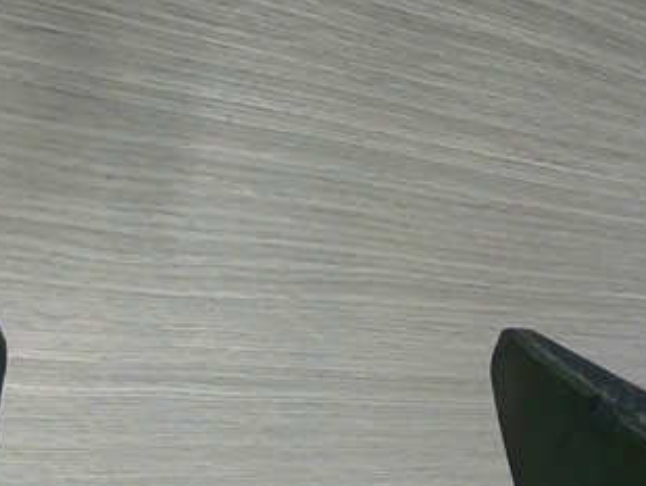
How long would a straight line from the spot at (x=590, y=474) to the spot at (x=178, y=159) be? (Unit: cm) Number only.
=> 19.0
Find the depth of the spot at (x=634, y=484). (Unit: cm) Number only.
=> 9.7
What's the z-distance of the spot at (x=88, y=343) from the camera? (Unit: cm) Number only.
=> 27.0
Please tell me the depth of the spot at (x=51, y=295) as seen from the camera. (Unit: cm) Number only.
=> 26.0
